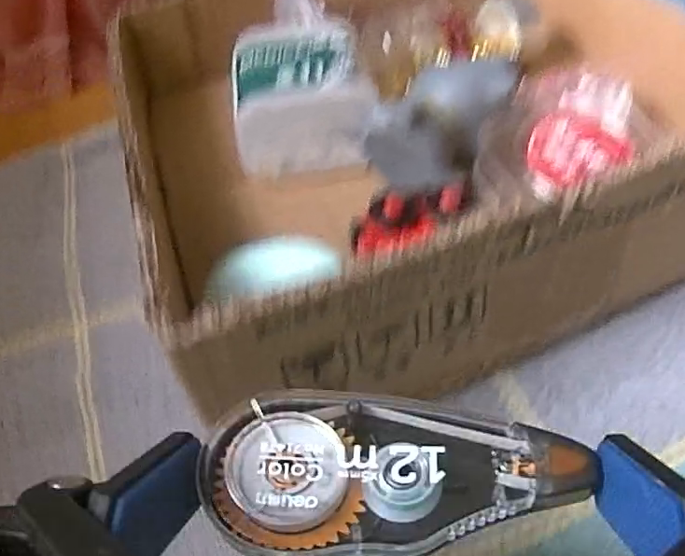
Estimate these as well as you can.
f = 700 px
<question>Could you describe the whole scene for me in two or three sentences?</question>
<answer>A gripper with blue pads holds a clear-cased correction tape dispenser in front of an open cardboard box. Inside the box is a blurry jumble of items, including a white and green object, something grey, a pale mint rounded thing and some red pieces. The box rests on a greyish cloth with pale lines across it.</answer>
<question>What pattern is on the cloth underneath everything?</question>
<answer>Pale crossing lines on grey</answer>
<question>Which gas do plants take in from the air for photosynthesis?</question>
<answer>Carbon dioxide</answer>
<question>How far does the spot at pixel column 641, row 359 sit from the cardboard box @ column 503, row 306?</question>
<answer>The 3D distance between the cardboard box @ column 503, row 306 and the spot at pixel column 641, row 359 comes to 0.069 m.</answer>
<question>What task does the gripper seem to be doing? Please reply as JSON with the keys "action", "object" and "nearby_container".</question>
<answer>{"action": "moving a held item into or out of a box", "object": "correction tape dispenser", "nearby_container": "open cardboard box"}</answer>
